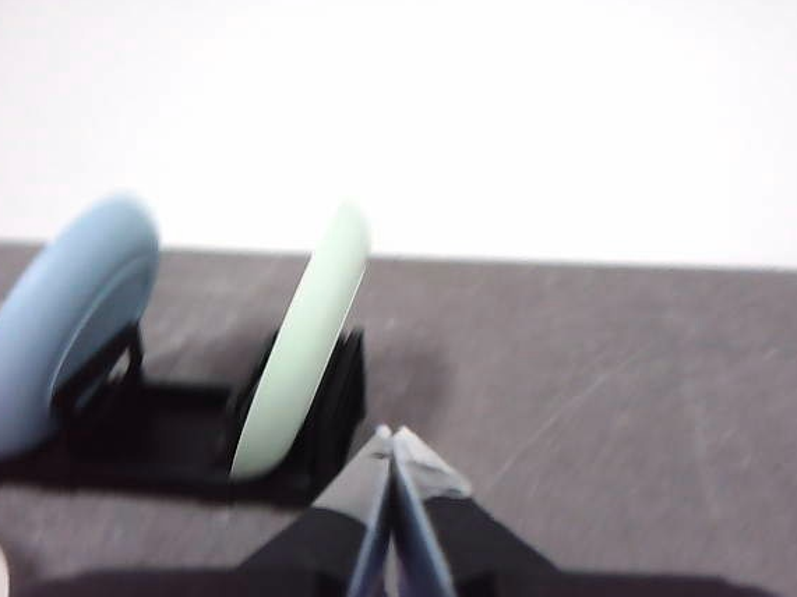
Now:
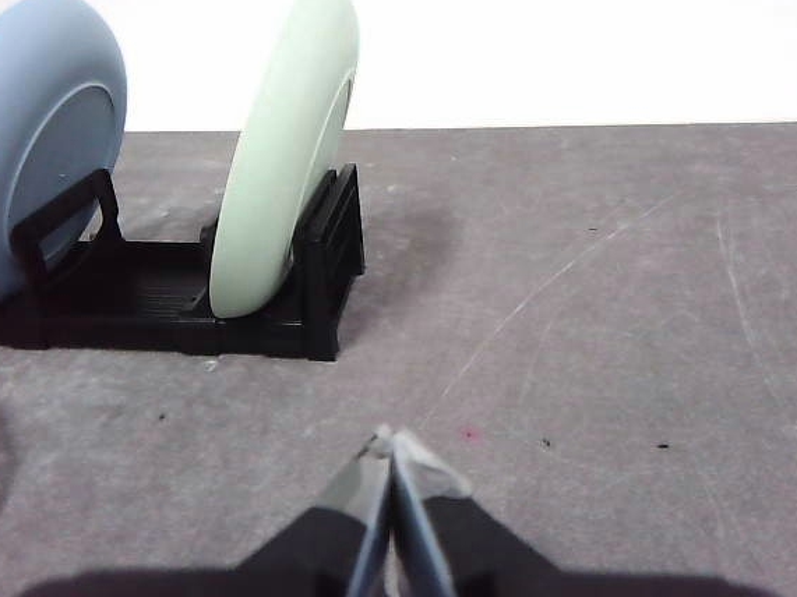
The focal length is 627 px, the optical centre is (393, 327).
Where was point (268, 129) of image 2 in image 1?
[295, 339]
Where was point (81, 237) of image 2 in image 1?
[107, 381]
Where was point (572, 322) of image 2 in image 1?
[555, 484]
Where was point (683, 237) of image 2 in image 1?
[655, 394]
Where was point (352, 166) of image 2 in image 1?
[359, 329]
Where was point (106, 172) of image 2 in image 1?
[135, 326]
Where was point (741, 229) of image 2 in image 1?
[708, 387]
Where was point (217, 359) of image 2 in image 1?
[230, 511]
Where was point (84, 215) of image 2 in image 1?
[114, 363]
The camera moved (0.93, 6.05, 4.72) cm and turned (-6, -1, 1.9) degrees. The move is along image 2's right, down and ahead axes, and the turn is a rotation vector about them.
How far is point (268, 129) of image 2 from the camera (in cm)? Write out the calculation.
In image 1: (295, 339)
Lens distortion: small
Without the rotation = (295, 339) rotated by (6, 1, -1.9) degrees = (305, 276)
Disparity in y = 276 − 129 = 147 px
Pixels from centre = 276 − 327 = -51 px
Depth = (focal length × move down − pixels from centre × move ahead) / disparity = (627 × 6.05 − (-51) × 4.72) / 147 = (3793.35 − (-240.72)) / 147 = 4034.07 / 147 = 27.4 cm
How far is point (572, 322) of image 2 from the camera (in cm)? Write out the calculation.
In image 1: (555, 484)
Lens distortion: small
Without the rotation = (555, 484) rotated by (6, 1, -1.9) degrees = (567, 411)
Disparity in y = 411 − 322 = 89 px
Pixels from centre = 411 − 327 = 84 px
Depth = (focal length × move down − pixels from centre × move ahead) / disparity = (627 × 6.05 − 84 × 4.72) / 89 = (3793.35 − 396.48) / 89 = 3396.87 / 89 = 38.2 cm
